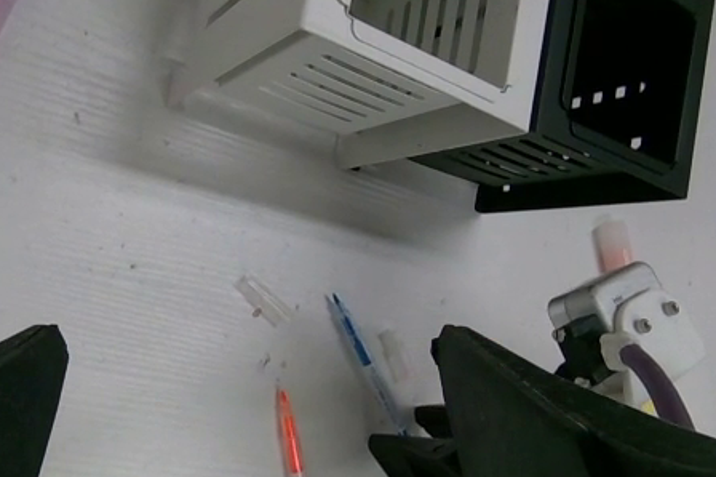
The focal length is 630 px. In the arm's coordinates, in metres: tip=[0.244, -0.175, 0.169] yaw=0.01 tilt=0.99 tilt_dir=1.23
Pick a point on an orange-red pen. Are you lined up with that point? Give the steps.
Orange-red pen: at (286, 420)
Going straight down, the gripper lands at: (100, 309)
Offset right in the picture ≈ 0.099 m
Offset up in the picture ≈ -0.062 m
Picture right, in the arm's axes = (cos(yaw), sin(yaw)) = (cos(0.01), sin(0.01)) = (1.000, 0.010)
Picture up, in the arm's axes = (-sin(yaw), cos(yaw)) = (-0.010, 1.000)
Move = offset right * picture right + offset up * picture up = 0.099 * (1.000, 0.010) + (-0.062) * (-0.010, 1.000) = (0.100, -0.061) m
Target = tip + move = (0.244, -0.175) + (0.100, -0.061) = (0.344, -0.236) m
Length of the move = sqrt(0.100^2 + (-0.061)^2) = 0.117 m
Lined up (within 0.02 m)? 0.117 >= 0.02, so no
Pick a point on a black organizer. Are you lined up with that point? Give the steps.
Black organizer: at (616, 109)
Going straight down, the gripper lands at: (100, 309)
Offset right in the picture ≈ 0.240 m
Offset up in the picture ≈ 0.101 m
Picture right, in the arm's axes = (cos(yaw), sin(yaw)) = (cos(0.01), sin(0.01)) = (1.000, 0.010)
Picture up, in the arm's axes = (-sin(yaw), cos(yaw)) = (-0.010, 1.000)
Move = offset right * picture right + offset up * picture up = 0.240 * (1.000, 0.010) + 0.101 * (-0.010, 1.000) = (0.239, 0.103) m
Target = tip + move = (0.244, -0.175) + (0.239, 0.103) = (0.483, -0.072) m
Length of the move = sqrt(0.239^2 + 0.103^2) = 0.260 m
Lined up (within 0.02 m)? 0.260 >= 0.02, so no
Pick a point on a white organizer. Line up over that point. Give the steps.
White organizer: at (368, 4)
Going straight down, the gripper lands at: (100, 309)
Offset right in the picture ≈ 0.129 m
Offset up in the picture ≈ 0.156 m
Picture right, in the arm's axes = (cos(yaw), sin(yaw)) = (cos(0.01), sin(0.01)) = (1.000, 0.010)
Picture up, in the arm's axes = (-sin(yaw), cos(yaw)) = (-0.010, 1.000)
Move = offset right * picture right + offset up * picture up = 0.129 * (1.000, 0.010) + 0.156 * (-0.010, 1.000) = (0.127, 0.157) m
Target = tip + move = (0.244, -0.175) + (0.127, 0.157) = (0.371, -0.018) m
Length of the move = sqrt(0.127^2 + 0.157^2) = 0.202 m
Lined up already (within 0.02 m)? 0.202 >= 0.02, so no
